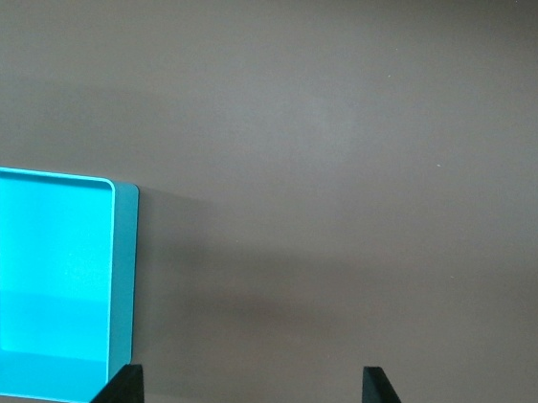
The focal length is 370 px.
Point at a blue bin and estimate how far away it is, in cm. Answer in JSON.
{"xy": [52, 236], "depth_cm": 58.9}
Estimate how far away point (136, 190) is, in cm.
56.4
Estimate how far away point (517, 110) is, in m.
0.545
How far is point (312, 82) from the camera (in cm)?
54.7
